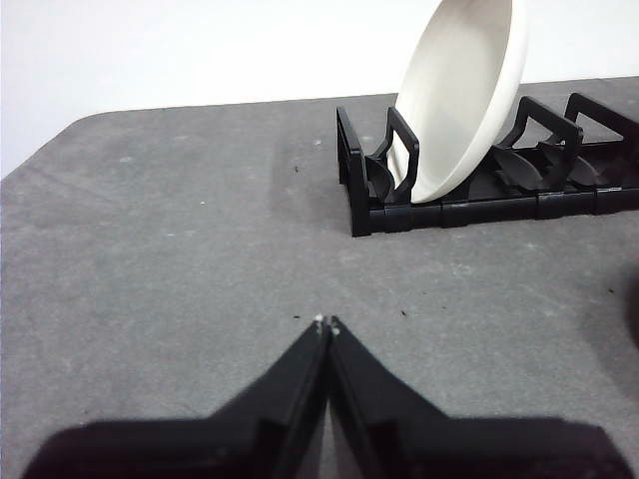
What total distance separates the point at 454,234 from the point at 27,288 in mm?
342

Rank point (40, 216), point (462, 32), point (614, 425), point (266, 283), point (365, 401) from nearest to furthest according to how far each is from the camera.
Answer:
point (365, 401)
point (614, 425)
point (266, 283)
point (462, 32)
point (40, 216)

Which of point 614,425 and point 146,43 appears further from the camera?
point 146,43

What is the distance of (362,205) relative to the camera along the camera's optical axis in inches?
14.78

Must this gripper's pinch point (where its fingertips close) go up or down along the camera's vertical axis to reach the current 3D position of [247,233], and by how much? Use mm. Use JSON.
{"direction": "up", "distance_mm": 36}

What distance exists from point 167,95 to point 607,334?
26.69 inches

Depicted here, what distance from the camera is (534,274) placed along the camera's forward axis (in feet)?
1.09

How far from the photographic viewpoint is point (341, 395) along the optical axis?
0.10 meters

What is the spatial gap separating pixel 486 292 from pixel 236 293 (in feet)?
0.59

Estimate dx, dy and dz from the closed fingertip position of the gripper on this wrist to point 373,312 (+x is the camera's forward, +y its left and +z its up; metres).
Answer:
(0.185, -0.031, -0.020)

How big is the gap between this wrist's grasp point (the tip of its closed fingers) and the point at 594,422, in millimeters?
186

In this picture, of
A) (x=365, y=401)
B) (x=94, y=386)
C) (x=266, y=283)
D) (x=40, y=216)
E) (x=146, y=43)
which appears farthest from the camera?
(x=146, y=43)

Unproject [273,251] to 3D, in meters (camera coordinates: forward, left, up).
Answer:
(0.375, 0.045, -0.010)

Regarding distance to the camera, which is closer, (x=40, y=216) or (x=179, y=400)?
(x=179, y=400)

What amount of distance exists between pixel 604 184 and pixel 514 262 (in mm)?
126

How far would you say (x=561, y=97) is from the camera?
0.69 meters

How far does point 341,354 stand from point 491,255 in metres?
0.28

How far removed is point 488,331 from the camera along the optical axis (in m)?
0.29

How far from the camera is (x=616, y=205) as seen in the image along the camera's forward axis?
15.58 inches

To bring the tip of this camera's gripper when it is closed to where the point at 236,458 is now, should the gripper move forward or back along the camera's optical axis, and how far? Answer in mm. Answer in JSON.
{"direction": "back", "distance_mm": 71}

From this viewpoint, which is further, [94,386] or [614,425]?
[94,386]

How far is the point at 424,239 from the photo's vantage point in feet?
1.25

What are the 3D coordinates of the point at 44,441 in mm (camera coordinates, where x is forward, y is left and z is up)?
(239, 149, -106)

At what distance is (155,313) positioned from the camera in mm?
318

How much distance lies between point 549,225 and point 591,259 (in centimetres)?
5.2

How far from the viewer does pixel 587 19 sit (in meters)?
0.71

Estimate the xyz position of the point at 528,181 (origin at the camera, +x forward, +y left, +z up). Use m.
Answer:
(0.413, -0.183, 0.054)
